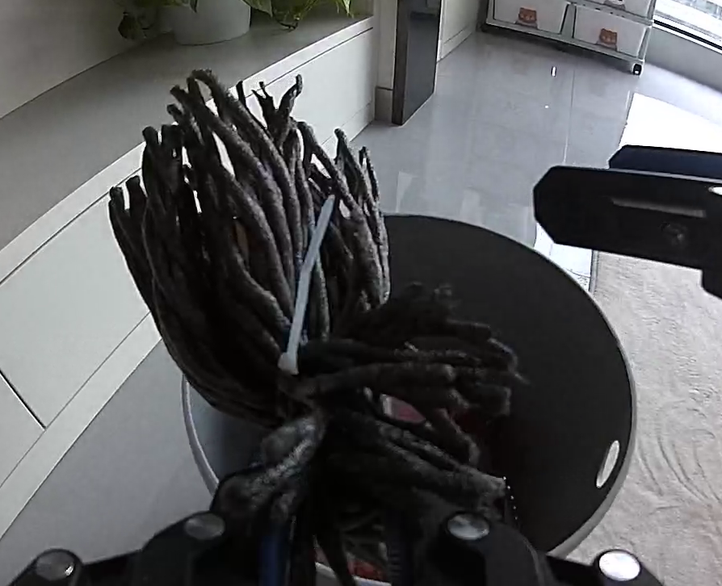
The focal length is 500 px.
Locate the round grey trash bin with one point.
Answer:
(610, 474)

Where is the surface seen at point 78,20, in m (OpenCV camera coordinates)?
(-0.447, -0.447, 0.617)

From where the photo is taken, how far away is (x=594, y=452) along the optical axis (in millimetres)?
235

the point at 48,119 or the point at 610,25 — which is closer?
the point at 48,119

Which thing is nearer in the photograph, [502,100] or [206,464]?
[206,464]

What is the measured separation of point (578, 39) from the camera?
162.3 cm

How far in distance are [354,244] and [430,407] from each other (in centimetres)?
5.3

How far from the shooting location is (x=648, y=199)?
87 mm

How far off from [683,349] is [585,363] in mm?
466

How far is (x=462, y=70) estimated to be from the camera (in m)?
1.36

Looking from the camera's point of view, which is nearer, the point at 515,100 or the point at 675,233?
the point at 675,233

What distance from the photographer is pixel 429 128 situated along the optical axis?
3.423 feet

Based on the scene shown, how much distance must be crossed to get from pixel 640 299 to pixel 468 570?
71.3 centimetres

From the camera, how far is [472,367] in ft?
0.35

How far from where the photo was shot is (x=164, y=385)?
536mm

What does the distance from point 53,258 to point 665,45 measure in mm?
2402

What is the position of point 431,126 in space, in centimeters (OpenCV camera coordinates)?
(15.8, -36.9, 105.1)

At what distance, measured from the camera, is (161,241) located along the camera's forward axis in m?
0.12
